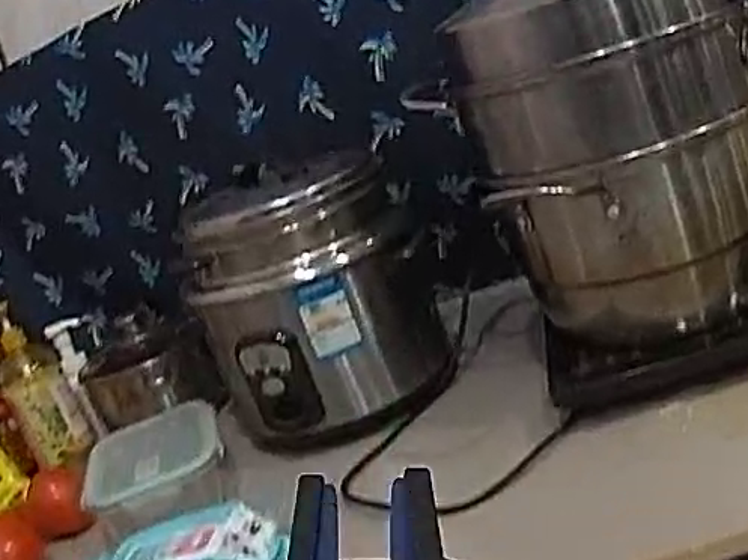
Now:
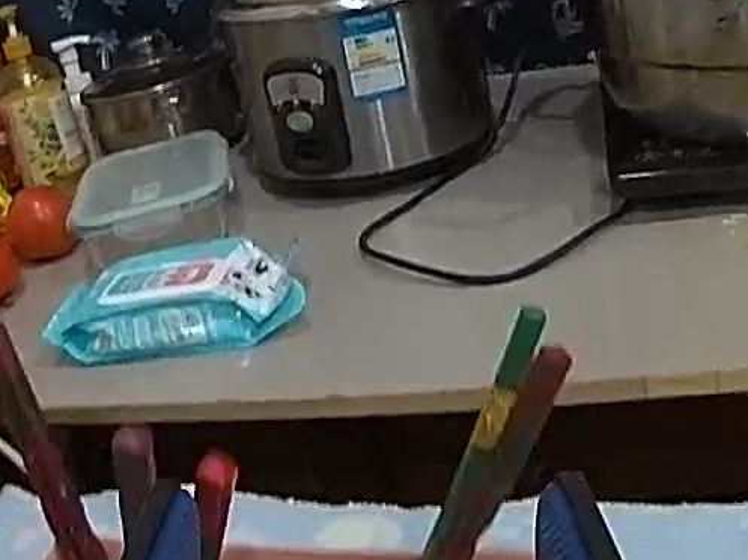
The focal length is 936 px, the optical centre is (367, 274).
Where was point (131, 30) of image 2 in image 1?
[116, 307]
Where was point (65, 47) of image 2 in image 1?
[57, 331]
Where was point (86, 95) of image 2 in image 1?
[83, 376]
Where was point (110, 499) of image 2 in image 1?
out of view
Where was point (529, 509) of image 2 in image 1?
out of view
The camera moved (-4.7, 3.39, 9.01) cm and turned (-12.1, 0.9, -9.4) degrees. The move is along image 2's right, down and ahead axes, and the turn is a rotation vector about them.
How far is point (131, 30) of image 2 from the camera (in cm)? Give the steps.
Same point in image 1: (116, 307)
Lens distortion: too large to triangulate
Estimated depth ~ 119.4 cm
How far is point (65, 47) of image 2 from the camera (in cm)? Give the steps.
Same point in image 1: (57, 331)
Lens distortion: too large to triangulate
Estimated depth ~ 109.7 cm
